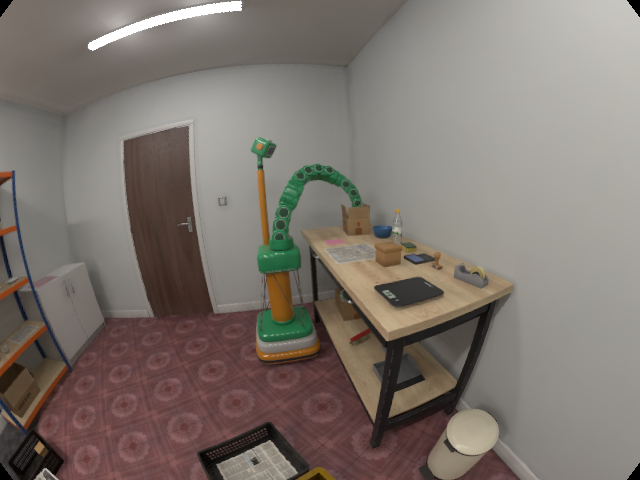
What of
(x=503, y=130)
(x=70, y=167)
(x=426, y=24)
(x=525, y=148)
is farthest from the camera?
(x=70, y=167)

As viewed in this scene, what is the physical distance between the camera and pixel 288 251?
151.1cm

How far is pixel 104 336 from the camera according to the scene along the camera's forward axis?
5.375 feet

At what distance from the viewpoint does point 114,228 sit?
73.13 inches

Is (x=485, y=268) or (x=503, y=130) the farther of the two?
(x=485, y=268)

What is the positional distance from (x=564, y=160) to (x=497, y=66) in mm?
492

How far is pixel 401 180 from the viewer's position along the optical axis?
1549 mm

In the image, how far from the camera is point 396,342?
0.68 metres

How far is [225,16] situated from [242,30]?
0.782 feet

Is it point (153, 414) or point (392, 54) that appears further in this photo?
point (392, 54)

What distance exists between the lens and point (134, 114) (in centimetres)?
165.1

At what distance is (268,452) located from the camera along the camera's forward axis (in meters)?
0.87

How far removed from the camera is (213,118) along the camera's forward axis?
6.250 ft

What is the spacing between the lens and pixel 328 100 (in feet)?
6.97

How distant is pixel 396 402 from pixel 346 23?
252.5cm

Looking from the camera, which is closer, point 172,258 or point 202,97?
point 202,97

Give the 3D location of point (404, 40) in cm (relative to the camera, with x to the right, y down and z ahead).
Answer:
(57.0, -134.6, 110.8)

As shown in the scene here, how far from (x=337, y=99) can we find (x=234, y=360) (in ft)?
8.63

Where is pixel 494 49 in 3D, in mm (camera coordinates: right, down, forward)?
(750, -819, 565)

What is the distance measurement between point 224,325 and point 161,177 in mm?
1614

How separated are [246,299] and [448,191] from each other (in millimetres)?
2162

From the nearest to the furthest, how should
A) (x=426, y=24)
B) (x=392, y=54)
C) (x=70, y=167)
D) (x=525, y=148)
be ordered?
1. (x=525, y=148)
2. (x=426, y=24)
3. (x=392, y=54)
4. (x=70, y=167)

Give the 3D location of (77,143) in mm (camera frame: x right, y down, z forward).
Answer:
(-2783, -1107, 1482)
